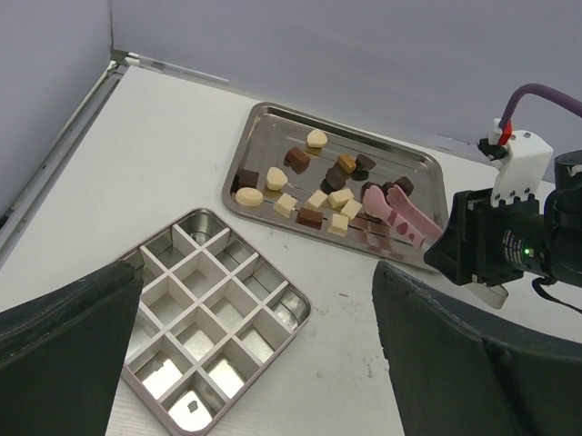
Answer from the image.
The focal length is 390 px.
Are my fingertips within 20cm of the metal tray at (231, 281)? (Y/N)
N
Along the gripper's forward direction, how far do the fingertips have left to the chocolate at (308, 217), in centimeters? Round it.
27cm
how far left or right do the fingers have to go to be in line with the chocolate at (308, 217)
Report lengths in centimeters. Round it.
6cm to the right
